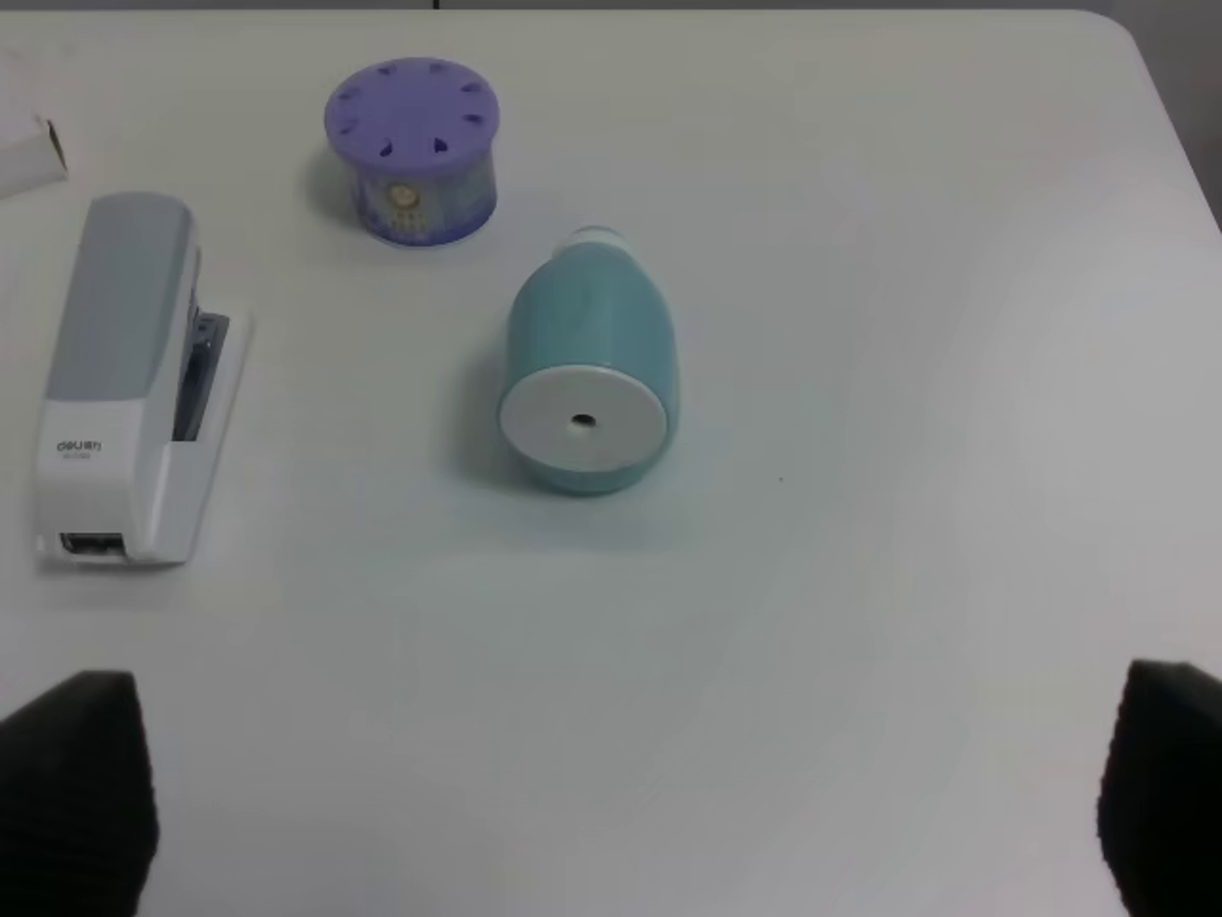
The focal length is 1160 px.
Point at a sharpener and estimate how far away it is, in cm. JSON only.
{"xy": [589, 373], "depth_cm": 38.9}
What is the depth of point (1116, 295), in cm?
52.7
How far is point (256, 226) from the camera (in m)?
0.543
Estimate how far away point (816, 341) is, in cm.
50.5
